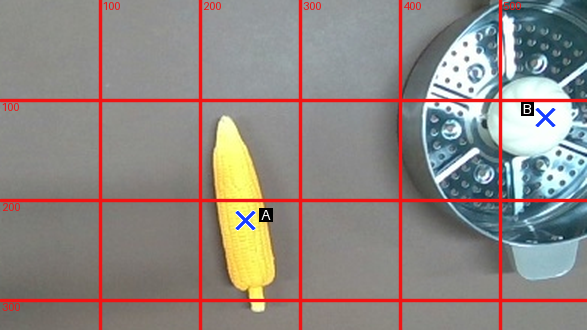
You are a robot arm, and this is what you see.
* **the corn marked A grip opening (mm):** 51
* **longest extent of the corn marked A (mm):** 208
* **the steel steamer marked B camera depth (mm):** 554
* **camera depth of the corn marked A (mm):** 590
